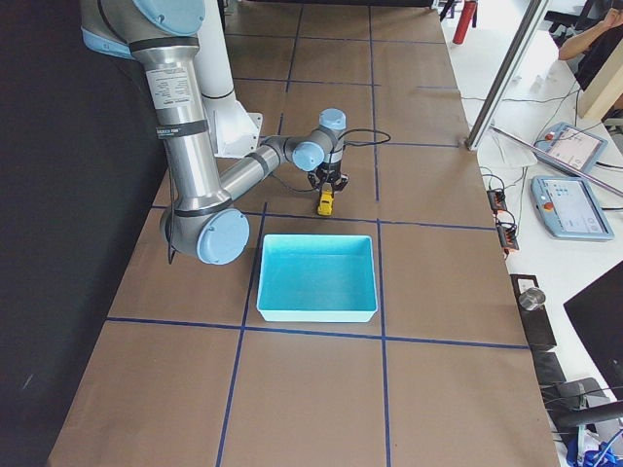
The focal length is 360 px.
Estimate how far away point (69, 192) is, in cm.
95.9
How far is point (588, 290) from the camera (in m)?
0.92
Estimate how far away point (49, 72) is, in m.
0.84
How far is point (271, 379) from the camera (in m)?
0.94
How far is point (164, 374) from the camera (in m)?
0.95
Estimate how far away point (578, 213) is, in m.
1.34
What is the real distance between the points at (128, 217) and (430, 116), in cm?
129.7
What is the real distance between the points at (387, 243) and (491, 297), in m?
0.34
